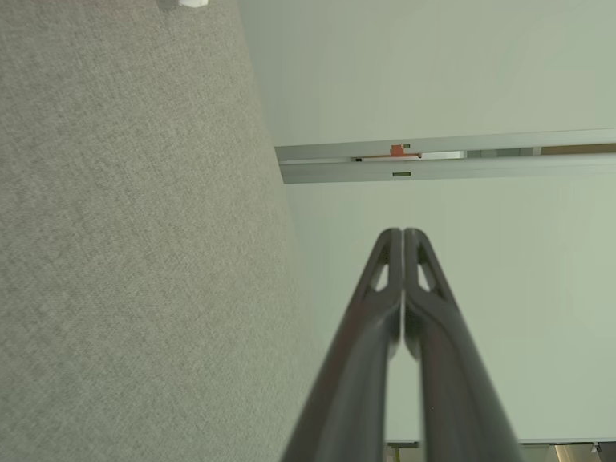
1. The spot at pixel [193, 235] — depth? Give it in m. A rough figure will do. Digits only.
0.27
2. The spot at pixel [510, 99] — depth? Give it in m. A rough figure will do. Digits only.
0.61
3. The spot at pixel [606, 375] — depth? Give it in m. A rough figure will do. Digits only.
0.89
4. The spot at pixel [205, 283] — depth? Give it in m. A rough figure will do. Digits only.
0.28
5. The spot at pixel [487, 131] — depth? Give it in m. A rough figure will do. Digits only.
0.65
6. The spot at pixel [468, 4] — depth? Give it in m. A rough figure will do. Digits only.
0.56
